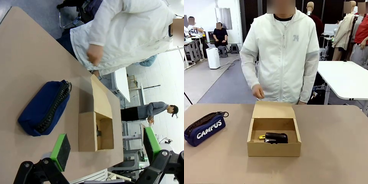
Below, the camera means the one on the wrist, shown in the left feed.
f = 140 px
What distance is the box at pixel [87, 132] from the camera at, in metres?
Close to 0.606 m.
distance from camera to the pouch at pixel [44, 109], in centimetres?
36.7 cm, roughly.
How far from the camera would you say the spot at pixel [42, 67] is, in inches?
Somewhere near 19.3 in.
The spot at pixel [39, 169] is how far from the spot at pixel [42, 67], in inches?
Close to 17.6 in.
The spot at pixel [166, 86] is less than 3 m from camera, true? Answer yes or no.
No
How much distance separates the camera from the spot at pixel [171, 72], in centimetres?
Depth: 417.2 cm.
